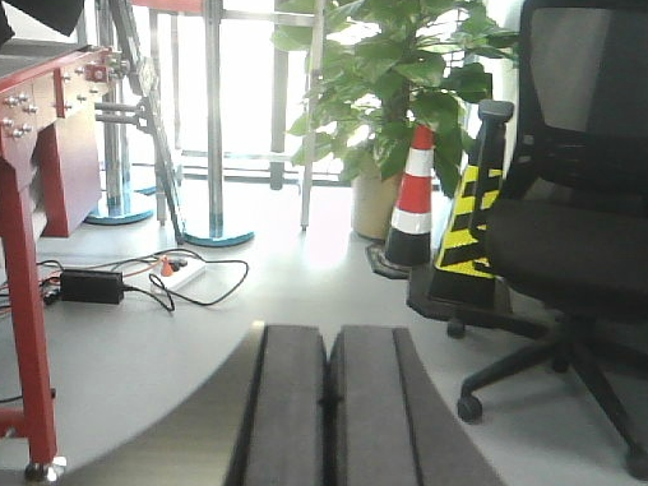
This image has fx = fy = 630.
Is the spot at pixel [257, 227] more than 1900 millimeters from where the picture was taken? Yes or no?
yes
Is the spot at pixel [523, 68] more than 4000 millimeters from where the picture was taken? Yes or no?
no
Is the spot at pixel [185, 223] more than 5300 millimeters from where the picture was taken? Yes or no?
no
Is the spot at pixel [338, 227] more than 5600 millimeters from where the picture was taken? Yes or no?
no
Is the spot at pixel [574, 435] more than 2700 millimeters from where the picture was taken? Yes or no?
no
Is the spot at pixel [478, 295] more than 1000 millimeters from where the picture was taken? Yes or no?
yes
